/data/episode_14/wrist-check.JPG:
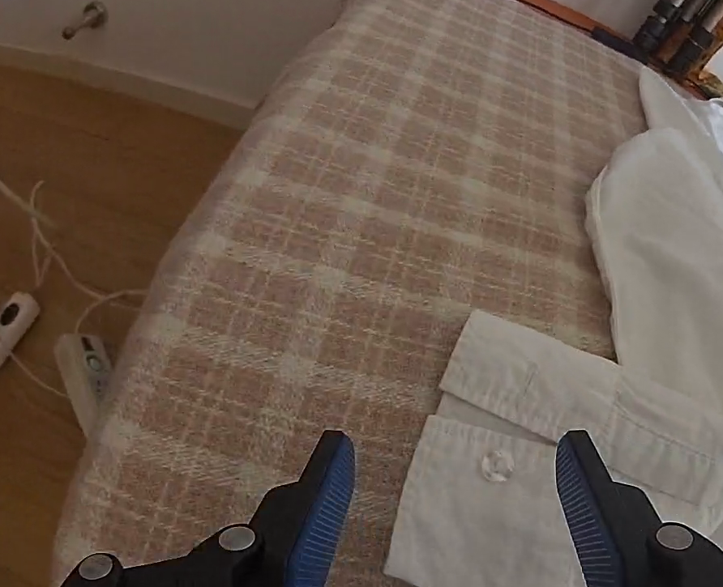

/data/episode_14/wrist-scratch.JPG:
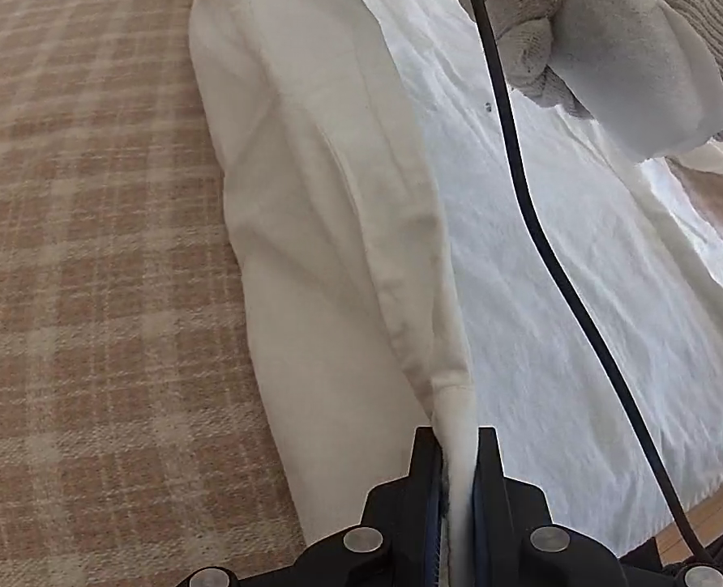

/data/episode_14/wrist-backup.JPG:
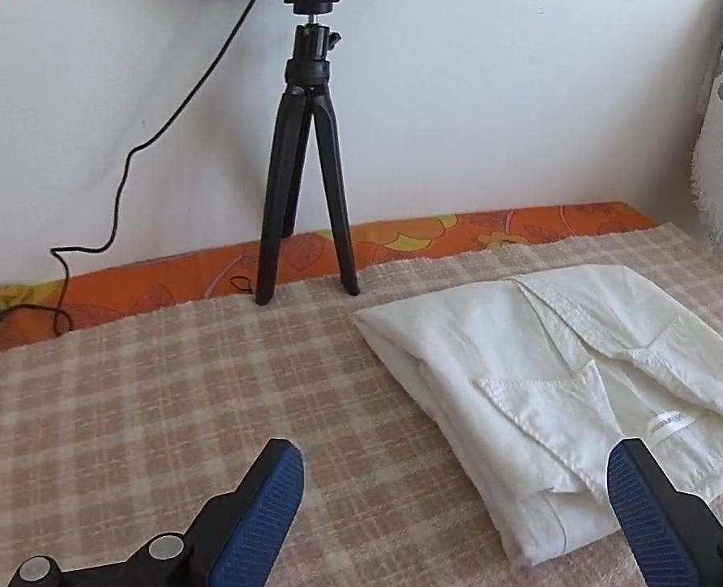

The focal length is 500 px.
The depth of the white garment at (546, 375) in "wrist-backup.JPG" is 12 inches.
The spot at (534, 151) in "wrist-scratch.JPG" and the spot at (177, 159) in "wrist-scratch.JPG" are 9 inches apart.
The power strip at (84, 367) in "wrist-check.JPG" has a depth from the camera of 19 inches.
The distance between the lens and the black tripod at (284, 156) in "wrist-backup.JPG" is 13 inches.
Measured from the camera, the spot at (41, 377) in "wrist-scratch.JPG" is 6 inches away.
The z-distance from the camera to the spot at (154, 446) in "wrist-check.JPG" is 6 inches.
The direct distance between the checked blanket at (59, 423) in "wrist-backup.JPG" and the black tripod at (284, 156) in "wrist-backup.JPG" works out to 9 inches.
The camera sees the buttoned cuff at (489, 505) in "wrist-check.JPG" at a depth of 6 inches.
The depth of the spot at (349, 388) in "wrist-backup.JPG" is 13 inches.
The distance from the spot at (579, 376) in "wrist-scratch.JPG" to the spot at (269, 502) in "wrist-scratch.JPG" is 6 inches.
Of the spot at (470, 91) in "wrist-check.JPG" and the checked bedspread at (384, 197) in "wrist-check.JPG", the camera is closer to the checked bedspread at (384, 197) in "wrist-check.JPG".
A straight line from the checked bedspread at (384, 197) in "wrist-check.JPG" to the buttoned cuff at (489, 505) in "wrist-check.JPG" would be 5 inches long.
